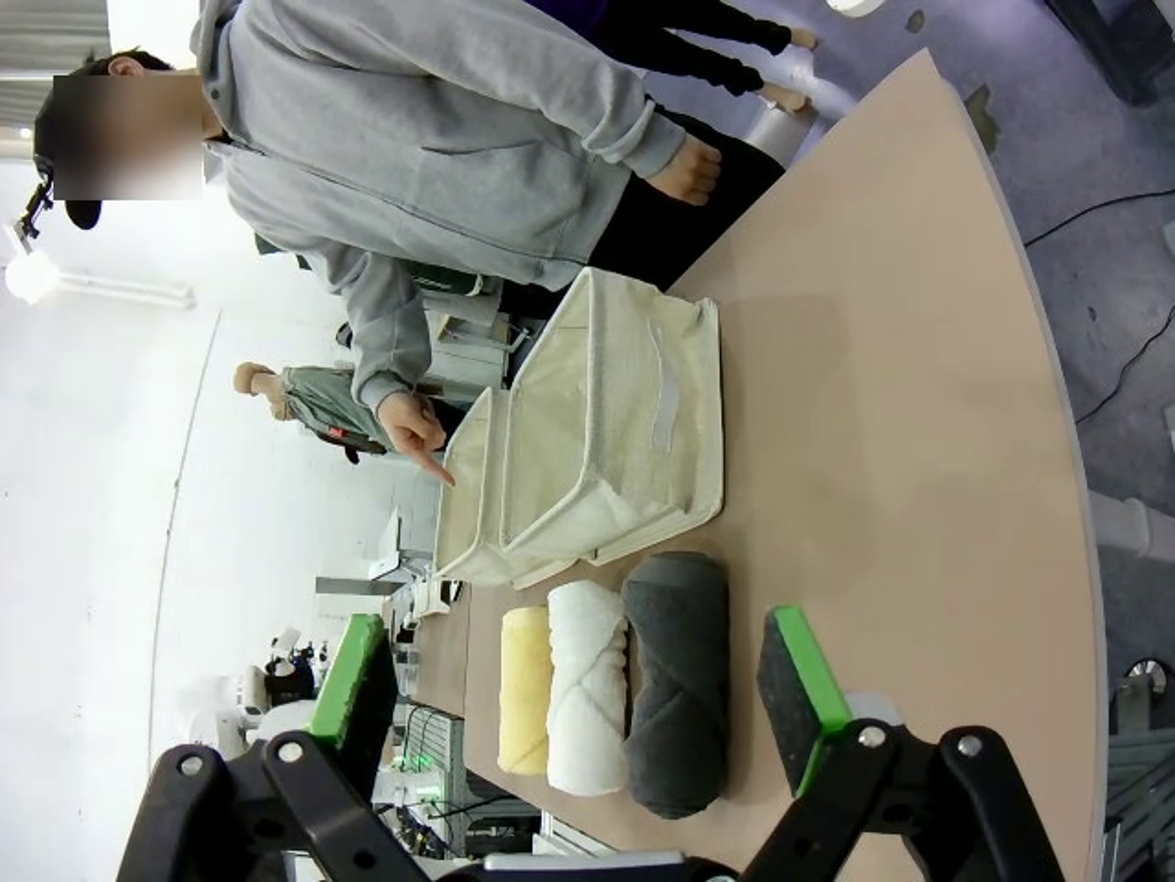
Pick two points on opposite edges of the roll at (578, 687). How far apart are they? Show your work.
Real span ~ 7.5 cm
Endpoints: (552, 687), (627, 688)
Span in the image = sqrt((627 - 552)**2 + (688 - 687)**2) = 75 px
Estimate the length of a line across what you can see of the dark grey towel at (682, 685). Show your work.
Real span ~ 6.7 cm
Endpoints: (643, 686), (728, 684)
Span in the image = sqrt((728 - 643)**2 + (686 - 684)**2) = 85 px
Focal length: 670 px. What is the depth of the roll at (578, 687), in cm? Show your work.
Distance from the camera = focal length * real span / span in the image = 670 * 7.5 / 75 = 67.0 cm
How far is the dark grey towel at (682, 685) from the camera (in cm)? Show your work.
Distance from the camera = focal length * real span / span in the image = 670 * 6.7 / 85 = 52.8 cm
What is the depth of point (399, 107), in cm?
61.0
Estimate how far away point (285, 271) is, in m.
5.47
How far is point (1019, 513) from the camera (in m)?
0.30
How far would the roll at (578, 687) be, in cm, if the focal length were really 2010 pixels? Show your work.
Distance from the camera = focal length * real span / span in the image = 2010 * 7.5 / 75 = 201.0 cm
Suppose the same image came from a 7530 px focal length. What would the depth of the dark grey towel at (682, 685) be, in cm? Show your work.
Distance from the camera = focal length * real span / span in the image = 7530 * 6.7 / 85 = 593.5 cm
